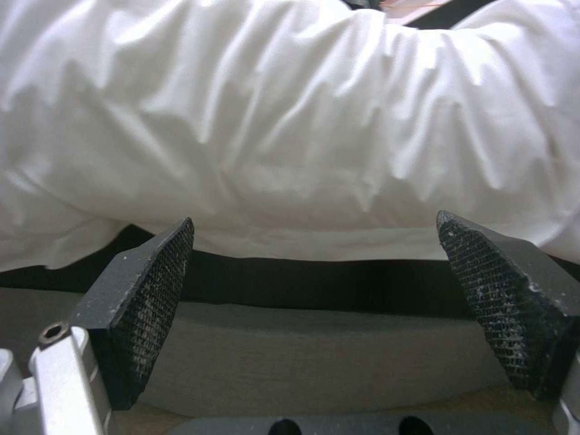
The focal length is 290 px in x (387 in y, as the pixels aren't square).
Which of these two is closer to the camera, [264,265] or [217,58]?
[217,58]

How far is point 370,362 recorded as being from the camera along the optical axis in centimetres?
53.7

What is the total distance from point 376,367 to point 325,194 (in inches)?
12.15

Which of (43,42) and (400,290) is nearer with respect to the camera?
(43,42)

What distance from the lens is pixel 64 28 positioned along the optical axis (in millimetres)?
297

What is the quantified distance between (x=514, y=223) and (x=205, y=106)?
1.389 ft

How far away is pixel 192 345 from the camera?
1.570 ft

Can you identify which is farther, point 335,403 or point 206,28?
point 335,403

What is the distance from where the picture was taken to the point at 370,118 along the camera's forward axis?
1.176 feet

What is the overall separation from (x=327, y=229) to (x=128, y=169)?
253 millimetres

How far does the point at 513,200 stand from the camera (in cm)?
38.8

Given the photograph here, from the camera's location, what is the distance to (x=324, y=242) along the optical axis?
1.368ft

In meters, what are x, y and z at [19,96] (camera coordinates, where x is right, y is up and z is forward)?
(-0.280, 0.092, 0.299)

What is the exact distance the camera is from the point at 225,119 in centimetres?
33.8

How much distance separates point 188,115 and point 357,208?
22.6cm

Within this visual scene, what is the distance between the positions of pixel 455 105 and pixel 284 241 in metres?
0.262

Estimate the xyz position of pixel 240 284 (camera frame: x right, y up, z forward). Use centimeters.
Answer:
(-8.1, -8.3, 47.1)

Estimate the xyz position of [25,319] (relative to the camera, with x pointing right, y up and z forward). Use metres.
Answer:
(-0.447, -0.132, 0.489)

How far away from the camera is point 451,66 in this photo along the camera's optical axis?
1.222 feet

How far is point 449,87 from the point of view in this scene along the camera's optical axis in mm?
370

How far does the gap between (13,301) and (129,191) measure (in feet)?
1.066
